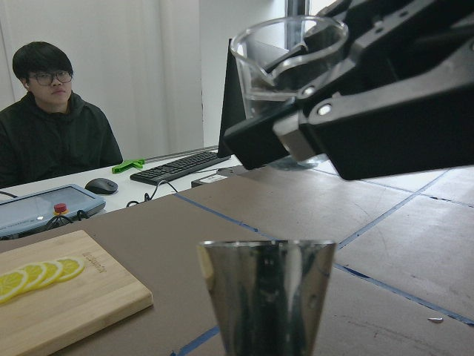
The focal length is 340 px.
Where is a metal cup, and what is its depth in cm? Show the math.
Pixel: (267, 285)
Edges: (211, 298), (324, 298)
Span in pixels = 324 - 211 = 113 px
Physical span: about 4.4 cm
Depth = focal length * physical span / span in pixels = 340 * 4.4 / 113 = 13.2 cm
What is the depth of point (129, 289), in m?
0.426
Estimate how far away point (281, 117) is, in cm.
13.6
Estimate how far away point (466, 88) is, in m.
0.081
